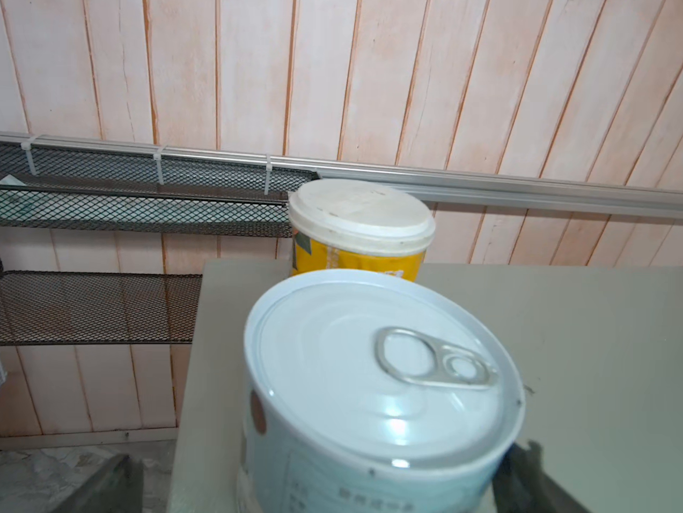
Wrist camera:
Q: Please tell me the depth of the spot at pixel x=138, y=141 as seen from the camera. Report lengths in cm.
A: Approximately 37.2 centimeters
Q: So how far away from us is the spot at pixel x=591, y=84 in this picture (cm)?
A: Approximately 47.5 centimeters
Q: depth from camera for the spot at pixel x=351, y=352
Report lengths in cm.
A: Approximately 9.7 centimeters
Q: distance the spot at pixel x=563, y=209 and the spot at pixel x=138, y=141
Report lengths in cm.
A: Approximately 52.3 centimeters
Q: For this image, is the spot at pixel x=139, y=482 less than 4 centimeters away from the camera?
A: No
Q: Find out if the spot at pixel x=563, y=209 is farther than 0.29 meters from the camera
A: Yes
